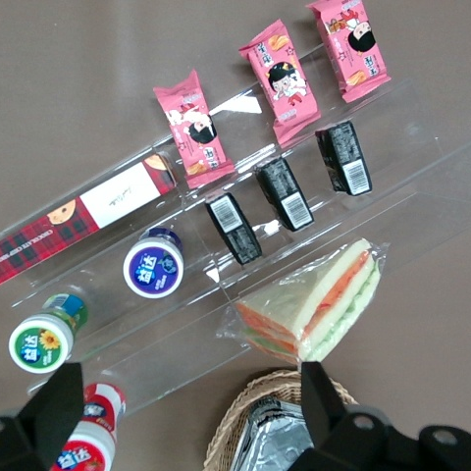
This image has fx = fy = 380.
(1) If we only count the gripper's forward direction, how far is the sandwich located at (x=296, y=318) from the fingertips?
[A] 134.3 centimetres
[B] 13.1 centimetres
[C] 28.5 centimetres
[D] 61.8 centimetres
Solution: [B] 13.1 centimetres
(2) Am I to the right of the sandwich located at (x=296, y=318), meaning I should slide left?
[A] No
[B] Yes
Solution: [A] No
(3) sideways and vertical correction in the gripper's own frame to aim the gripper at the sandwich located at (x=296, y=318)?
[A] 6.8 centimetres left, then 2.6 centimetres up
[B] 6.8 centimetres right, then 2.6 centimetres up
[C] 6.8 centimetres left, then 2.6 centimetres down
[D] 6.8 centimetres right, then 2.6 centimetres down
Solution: [D] 6.8 centimetres right, then 2.6 centimetres down
